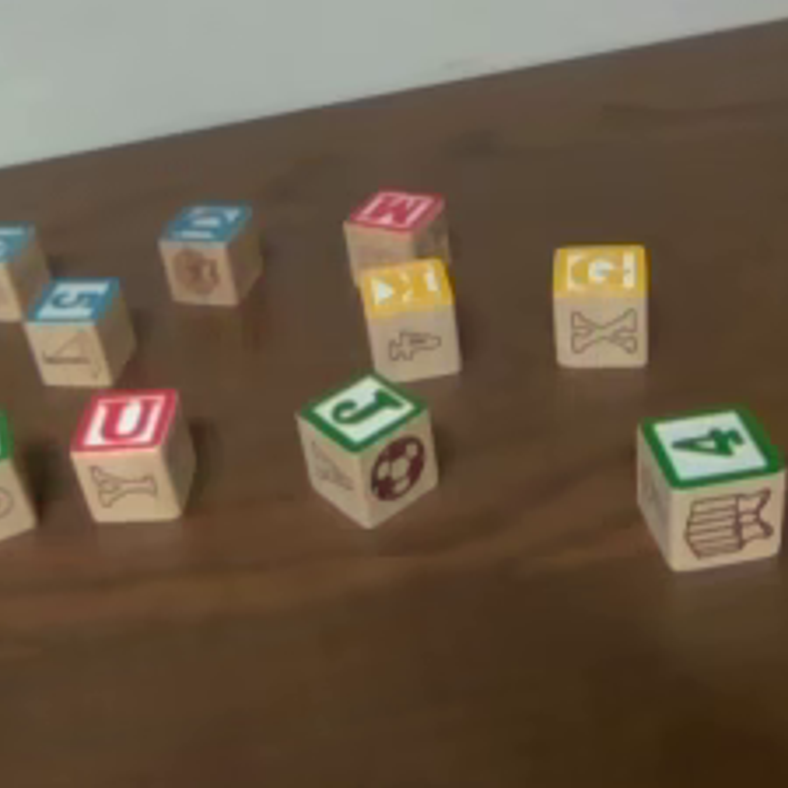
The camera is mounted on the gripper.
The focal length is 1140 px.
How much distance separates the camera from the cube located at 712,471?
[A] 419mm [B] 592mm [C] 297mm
C
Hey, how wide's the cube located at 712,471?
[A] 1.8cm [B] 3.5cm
B
